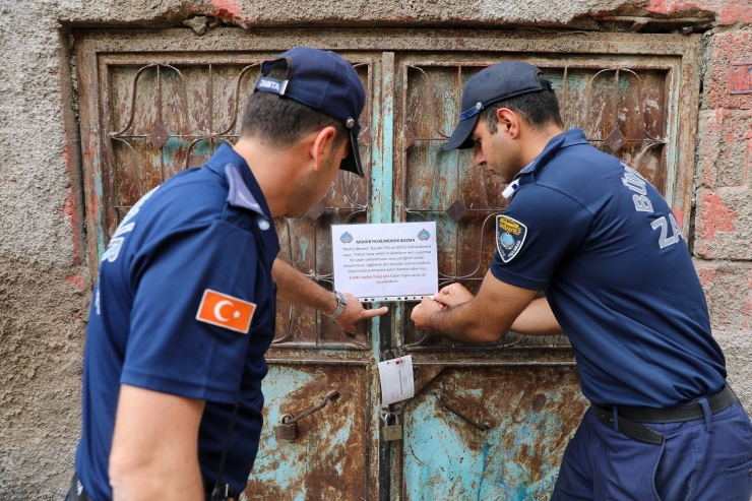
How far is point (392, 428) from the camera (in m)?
2.283
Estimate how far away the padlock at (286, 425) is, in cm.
232.5
